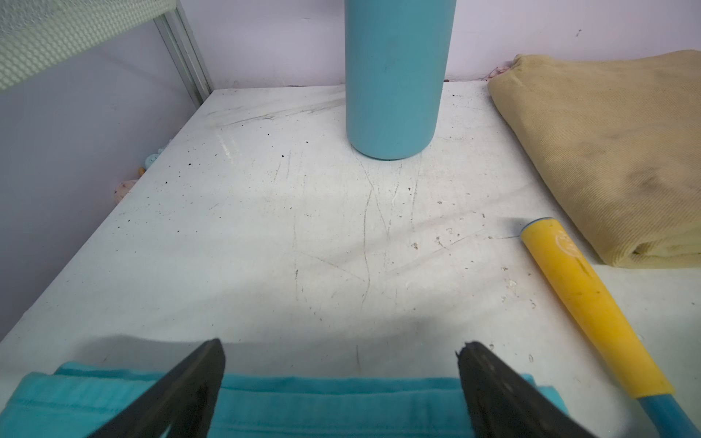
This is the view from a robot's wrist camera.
Does the surface at (x=156, y=30) sit beyond the 20 cm mark from the camera?
Answer: yep
Kindly provide the distance between the surface at (x=65, y=318) and the surface at (x=369, y=29).
Answer: about 30.6 cm
How far is the surface at (x=156, y=30) to the surface at (x=580, y=396)?
Answer: about 54.9 cm
Tell me how far it is between the surface at (x=265, y=108) and the surface at (x=314, y=156).
Answer: about 14.4 cm
The surface at (x=603, y=379) closer than 28 cm to the lens?
Answer: yep
What's the range from the camera to the surface at (x=65, y=318)?
Answer: about 18.3 cm
